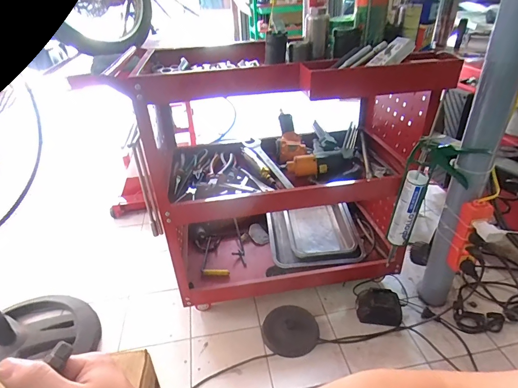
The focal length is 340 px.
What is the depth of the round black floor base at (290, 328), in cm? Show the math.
Edges: (261, 331), (319, 331)
Real size ≈ 16.4 cm
Size in the image = 319 - 261 = 58 px
Depth = focal length * real size / size in the image = 340 * 16.4 / 58 = 96.1 cm
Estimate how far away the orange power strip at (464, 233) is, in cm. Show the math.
Edges: (488, 201), (449, 267)
Real size ≈ 19.0 cm
Size in the image = sqrt((488 - 449)^2 + (267 - 201)^2) = 77 px
Depth = focal length * real size / size in the image = 340 * 19.0 / 77 = 83.9 cm
